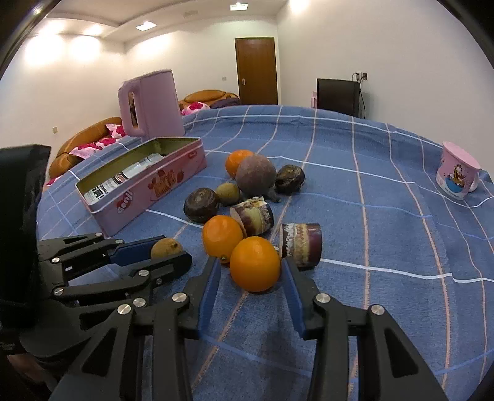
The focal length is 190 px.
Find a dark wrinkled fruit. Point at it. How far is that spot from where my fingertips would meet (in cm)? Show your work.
Where the fingertips would meet: at (250, 264), depth ≈ 12.9 cm
Dark wrinkled fruit: at (201, 205), depth ≈ 18.5 cm
Ahead = object depth − fingertip depth = 18.5 − 12.9 = 5.6 cm
Right of the fingertips ≈ -4.8 cm
Down from the fingertips ≈ -4.3 cm
Total distance = √(ahead² + right² + down²) = √(5.6² + (-4.8)² + (-4.3)²) = 8.5 cm
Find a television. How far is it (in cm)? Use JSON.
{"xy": [337, 95], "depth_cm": 141.7}
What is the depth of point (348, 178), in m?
0.25
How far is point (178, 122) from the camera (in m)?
0.48
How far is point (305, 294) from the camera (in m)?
0.08
